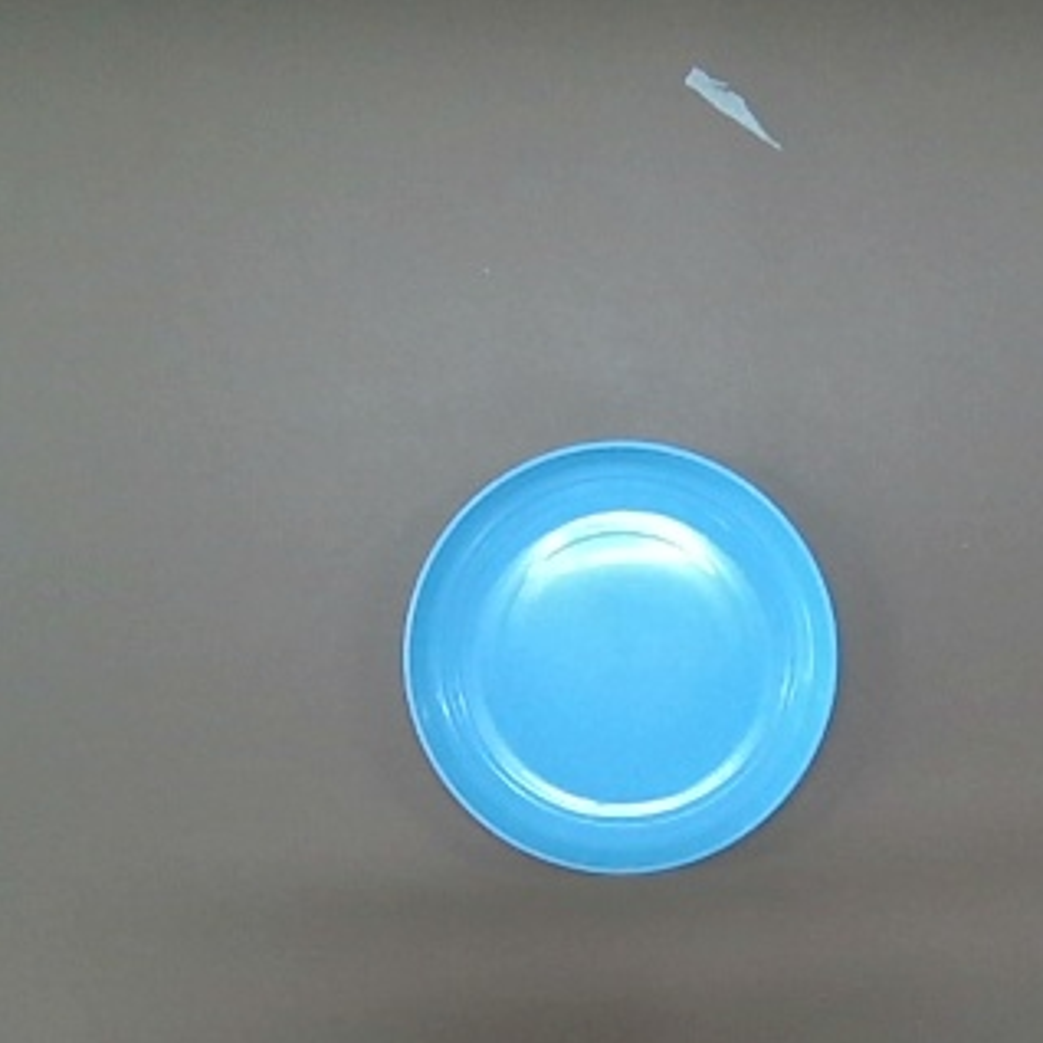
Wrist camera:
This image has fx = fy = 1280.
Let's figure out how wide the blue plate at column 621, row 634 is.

Approximately 194 millimetres.

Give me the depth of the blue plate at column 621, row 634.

That's 596 millimetres.

